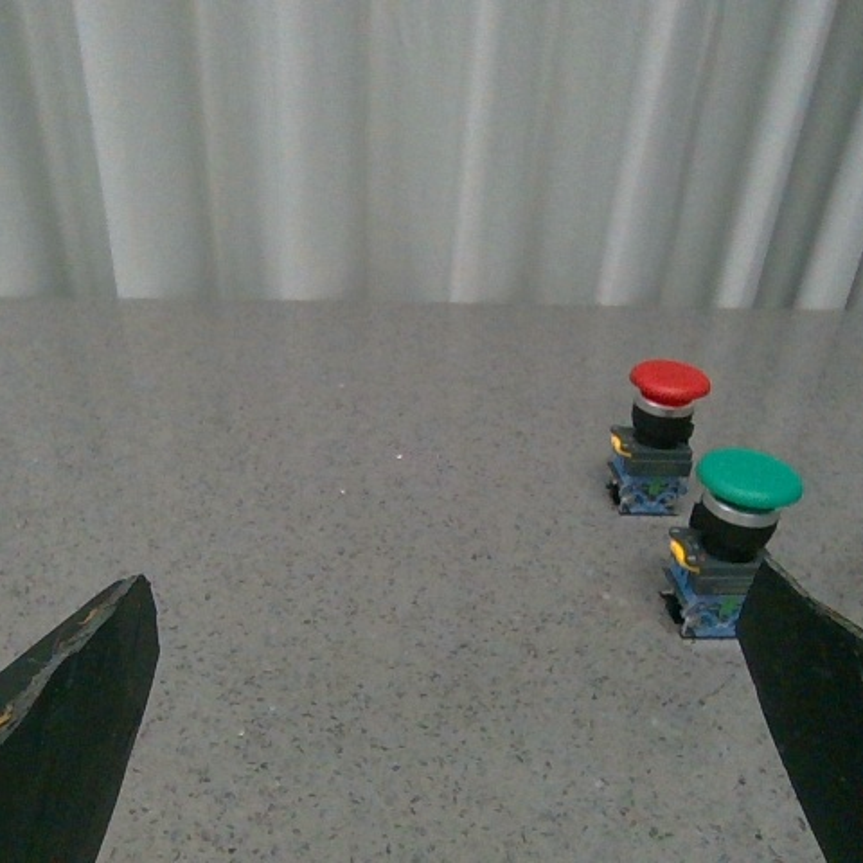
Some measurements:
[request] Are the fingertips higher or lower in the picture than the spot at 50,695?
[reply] Higher
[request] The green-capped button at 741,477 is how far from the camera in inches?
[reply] 10.7 inches
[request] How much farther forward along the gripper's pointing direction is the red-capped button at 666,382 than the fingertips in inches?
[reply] 9.4 inches
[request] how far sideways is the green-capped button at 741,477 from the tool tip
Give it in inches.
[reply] Right: 5.2 inches
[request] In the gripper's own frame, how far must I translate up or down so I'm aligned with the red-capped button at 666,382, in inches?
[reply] Down: 3.1 inches
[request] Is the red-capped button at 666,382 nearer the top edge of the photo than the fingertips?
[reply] Yes
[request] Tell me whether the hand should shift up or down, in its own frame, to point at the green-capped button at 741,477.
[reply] Down
